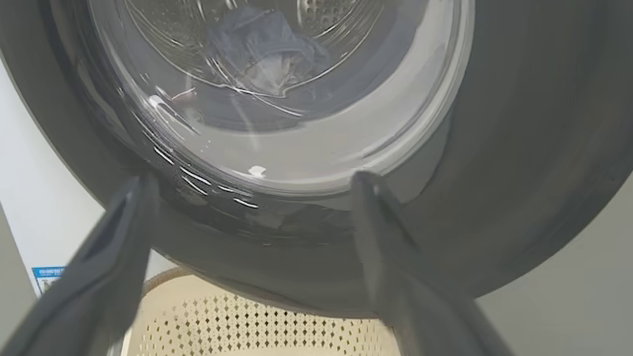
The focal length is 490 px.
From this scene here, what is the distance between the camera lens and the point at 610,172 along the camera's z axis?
26.3 centimetres

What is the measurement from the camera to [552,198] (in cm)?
28.4

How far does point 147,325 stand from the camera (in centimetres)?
53.8

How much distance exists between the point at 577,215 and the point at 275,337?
0.42 metres

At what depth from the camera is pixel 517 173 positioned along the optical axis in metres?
0.29

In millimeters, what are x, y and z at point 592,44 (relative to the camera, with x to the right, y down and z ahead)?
(134, -65, 238)

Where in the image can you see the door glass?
[258,47]

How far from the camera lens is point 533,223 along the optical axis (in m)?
0.29

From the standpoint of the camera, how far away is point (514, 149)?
0.939ft

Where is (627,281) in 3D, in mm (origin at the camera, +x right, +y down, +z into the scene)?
(440, 144, 746)

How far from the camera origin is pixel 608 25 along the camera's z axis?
230 millimetres

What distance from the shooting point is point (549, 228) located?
0.29 meters
